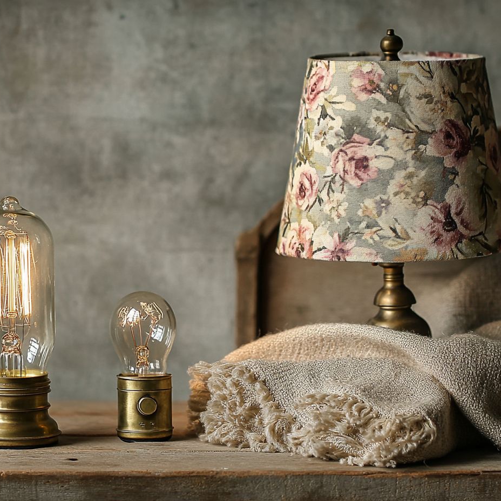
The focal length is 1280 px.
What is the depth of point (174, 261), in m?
1.427
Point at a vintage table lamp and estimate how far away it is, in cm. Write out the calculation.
Pixel: (396, 168)
Edges: (388, 325), (399, 38)
Size in pixels = sqrt((399 - 388)**2 + (325 - 38)**2) = 287 px
Physical size ~ 24.1 cm
Depth = focal length * physical size / size in pixels = 1280 * 24.1 / 287 = 107.5 cm
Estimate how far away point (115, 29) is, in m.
1.399
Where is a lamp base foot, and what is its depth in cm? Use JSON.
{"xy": [14, 412], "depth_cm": 104.6}
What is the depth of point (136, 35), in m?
1.399
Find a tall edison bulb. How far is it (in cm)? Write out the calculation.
Pixel: (11, 291)
Edges: (8, 196), (13, 376)
Size in pixels = sqrt((13 - 8)**2 + (376 - 196)**2) = 180 px
Physical size ~ 15.3 cm
Depth = focal length * physical size / size in pixels = 1280 * 15.3 / 180 = 108.8 cm
